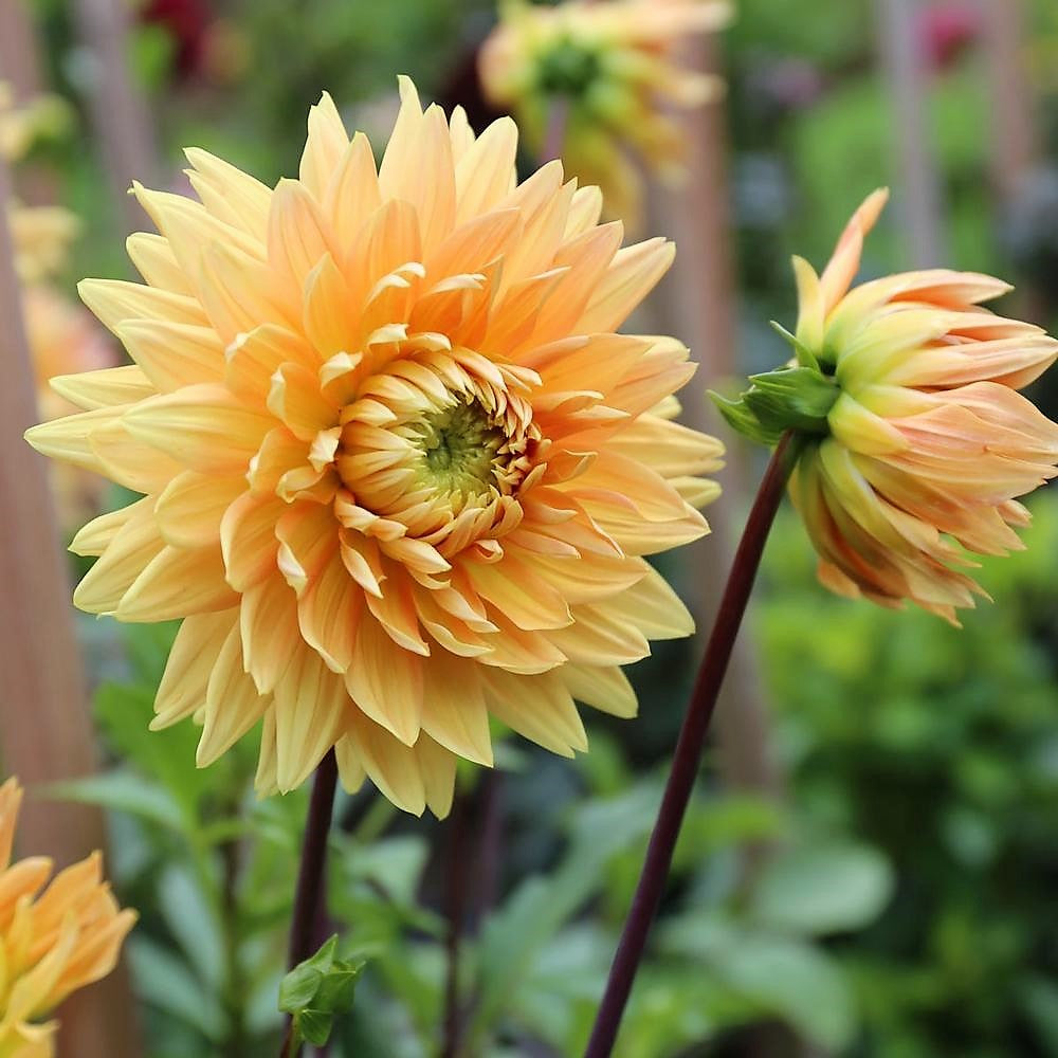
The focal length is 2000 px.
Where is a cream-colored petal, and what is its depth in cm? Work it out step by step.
Pixel: (385, 682)
Edge pixels: (362, 617), (411, 744)
Apparent size = √((411 − 362)² + (744 − 617)²) = 136 px
Physical size ≈ 2.6 cm
Depth = focal length × physical size / apparent size = 2000 × 2.6 / 136 = 38.2 cm
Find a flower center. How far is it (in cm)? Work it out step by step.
Pixel: (458, 449)
Edge pixels: (438, 411), (481, 492)
Apparent size = √((481 − 438)² + (492 − 411)²) = 92 px
Physical size ≈ 1.8 cm
Depth = focal length × physical size / apparent size = 2000 × 1.8 / 92 = 39.1 cm
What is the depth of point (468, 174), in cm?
38.4
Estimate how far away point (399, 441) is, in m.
0.38
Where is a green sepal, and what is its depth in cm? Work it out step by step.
Pixel: (781, 404)
Edge pixels: (723, 415), (839, 393)
Apparent size = √((839 − 723)² + (415 − 393)²) = 118 px
Physical size ≈ 2.3 cm
Depth = focal length × physical size / apparent size = 2000 × 2.3 / 118 = 39.0 cm
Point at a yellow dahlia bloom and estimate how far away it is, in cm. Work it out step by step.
Pixel: (387, 455)
Edge pixels: (329, 101), (424, 804)
Apparent size = √((424 − 329)² + (804 − 101)²) = 709 px
Physical size ≈ 13.4 cm
Depth = focal length × physical size / apparent size = 2000 × 13.4 / 709 = 37.8 cm
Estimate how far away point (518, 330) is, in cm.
38.5
